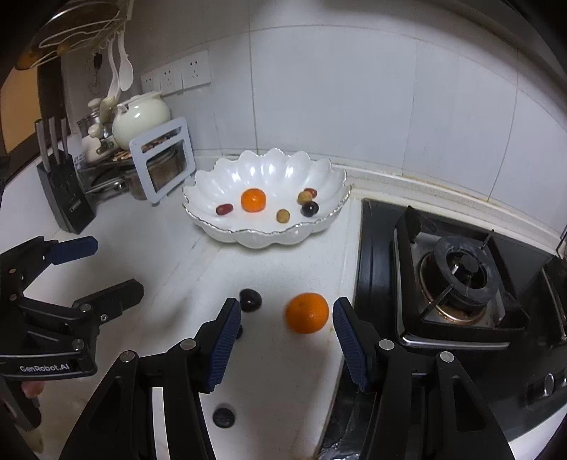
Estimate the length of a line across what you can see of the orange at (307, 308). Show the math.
Actual size ≈ 4.3 cm
Edges: (307, 292), (307, 333)
Size in pixels = 333 − 292 = 41 px
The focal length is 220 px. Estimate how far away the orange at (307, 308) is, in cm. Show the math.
Depth = focal length × actual size ÷ size in pixels = 220 × 4.3 ÷ 41 = 23.1 cm
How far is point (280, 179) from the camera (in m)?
0.451
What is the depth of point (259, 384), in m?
0.186
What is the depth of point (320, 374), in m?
0.193
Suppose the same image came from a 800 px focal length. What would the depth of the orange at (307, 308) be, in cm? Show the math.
Depth = focal length × actual size ÷ size in pixels = 800 × 4.3 ÷ 41 = 83.9 cm
